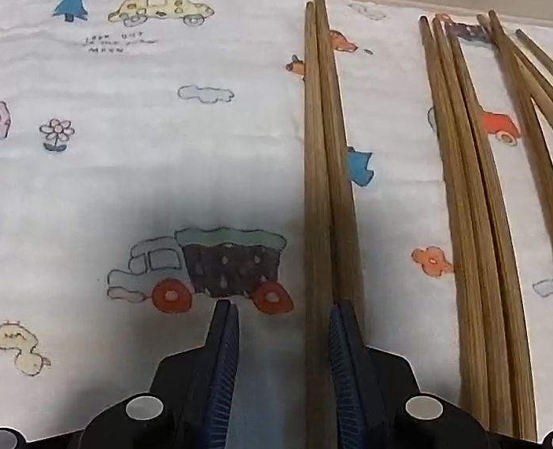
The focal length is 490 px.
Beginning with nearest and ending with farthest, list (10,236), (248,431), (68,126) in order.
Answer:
(248,431), (10,236), (68,126)

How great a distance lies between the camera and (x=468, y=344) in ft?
0.442

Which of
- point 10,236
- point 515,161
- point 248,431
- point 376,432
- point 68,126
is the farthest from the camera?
point 515,161

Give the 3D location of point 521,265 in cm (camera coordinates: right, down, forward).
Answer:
(8.7, 1.6, 15.6)

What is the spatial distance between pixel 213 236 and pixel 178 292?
0.071 ft

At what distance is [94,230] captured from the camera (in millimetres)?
143

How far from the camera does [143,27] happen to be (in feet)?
0.664

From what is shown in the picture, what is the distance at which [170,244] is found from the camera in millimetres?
144

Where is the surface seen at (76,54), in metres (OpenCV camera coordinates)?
(-0.086, -0.072, 0.187)

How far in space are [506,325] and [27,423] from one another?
144 mm

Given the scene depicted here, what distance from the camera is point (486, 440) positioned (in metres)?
0.068

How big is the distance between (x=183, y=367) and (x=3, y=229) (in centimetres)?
8.5

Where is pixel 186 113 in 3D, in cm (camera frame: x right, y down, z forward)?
(-3.3, -4.1, 17.5)

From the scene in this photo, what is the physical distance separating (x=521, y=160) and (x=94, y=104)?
0.573ft

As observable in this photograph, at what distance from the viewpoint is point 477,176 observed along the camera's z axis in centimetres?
17.2

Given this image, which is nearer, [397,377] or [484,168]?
[397,377]

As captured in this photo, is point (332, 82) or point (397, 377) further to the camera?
point (332, 82)

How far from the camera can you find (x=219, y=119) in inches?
6.88

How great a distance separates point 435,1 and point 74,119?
0.664ft

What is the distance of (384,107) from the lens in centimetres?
19.2

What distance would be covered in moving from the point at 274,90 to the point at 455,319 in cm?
11.1

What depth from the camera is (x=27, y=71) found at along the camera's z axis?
178 millimetres
